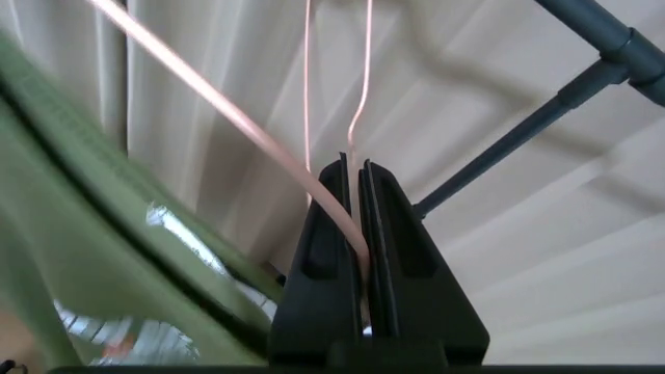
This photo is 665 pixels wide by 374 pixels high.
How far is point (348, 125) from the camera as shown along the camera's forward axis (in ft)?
2.207

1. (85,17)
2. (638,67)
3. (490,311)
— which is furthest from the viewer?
(490,311)

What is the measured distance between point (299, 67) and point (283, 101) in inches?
3.49

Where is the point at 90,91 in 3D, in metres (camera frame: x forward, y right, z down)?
(0.750, -0.546, -0.218)

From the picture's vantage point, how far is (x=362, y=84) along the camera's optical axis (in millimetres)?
598

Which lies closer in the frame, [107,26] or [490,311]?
[107,26]

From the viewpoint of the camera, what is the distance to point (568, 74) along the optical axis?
0.483 meters

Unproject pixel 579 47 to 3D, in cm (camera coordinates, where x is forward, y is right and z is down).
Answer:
(45.7, 34.0, -19.4)

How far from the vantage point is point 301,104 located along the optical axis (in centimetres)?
66.1

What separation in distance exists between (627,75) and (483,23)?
251 mm

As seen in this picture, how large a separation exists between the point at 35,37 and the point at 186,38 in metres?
0.349

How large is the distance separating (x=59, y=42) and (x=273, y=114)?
1.479 ft

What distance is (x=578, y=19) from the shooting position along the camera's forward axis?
0.244 m

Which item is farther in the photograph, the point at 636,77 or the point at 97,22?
the point at 97,22

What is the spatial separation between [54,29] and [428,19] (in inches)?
27.51

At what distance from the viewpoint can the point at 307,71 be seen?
59.9 centimetres

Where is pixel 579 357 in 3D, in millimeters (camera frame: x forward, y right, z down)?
(863, 641, 440)

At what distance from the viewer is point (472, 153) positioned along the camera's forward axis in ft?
2.056

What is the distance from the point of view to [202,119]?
2.414 ft

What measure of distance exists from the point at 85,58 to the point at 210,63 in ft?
0.901

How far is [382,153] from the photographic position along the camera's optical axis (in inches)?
27.58

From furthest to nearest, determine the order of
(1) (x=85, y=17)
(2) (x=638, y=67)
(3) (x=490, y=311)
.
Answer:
(3) (x=490, y=311)
(1) (x=85, y=17)
(2) (x=638, y=67)

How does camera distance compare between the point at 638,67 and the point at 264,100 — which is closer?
the point at 638,67
